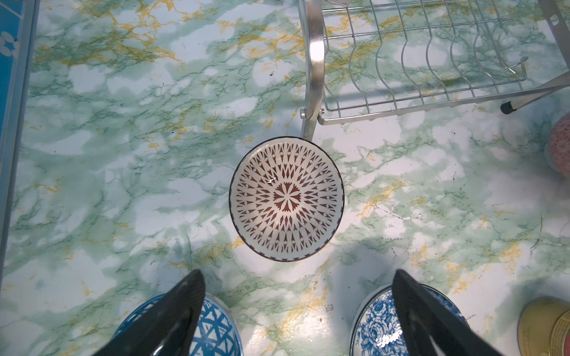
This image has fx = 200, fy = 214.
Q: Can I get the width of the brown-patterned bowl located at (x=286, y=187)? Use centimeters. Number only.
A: 11.5
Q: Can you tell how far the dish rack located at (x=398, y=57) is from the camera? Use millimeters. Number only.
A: 308
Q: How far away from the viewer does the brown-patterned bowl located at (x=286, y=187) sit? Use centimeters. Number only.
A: 24.6
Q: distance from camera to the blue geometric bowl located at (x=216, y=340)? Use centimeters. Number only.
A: 21.2
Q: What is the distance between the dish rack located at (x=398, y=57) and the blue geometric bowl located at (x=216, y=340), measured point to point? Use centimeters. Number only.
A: 42.2
